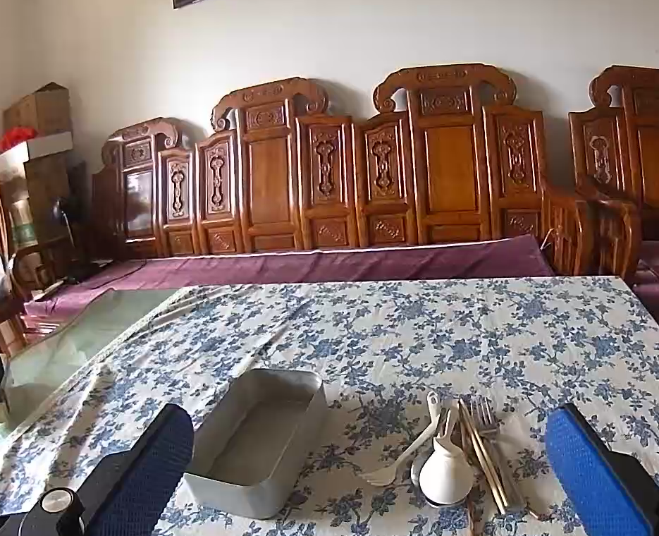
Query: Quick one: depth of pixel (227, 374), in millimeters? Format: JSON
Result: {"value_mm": 680}
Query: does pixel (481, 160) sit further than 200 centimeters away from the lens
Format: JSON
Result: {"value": false}
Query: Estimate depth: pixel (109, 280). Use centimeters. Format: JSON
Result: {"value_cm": 168}
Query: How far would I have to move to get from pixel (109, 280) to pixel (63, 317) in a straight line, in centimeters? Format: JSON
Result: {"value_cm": 27}
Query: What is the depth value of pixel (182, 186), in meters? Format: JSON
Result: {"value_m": 1.84}
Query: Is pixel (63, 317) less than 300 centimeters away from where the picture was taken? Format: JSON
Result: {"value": true}
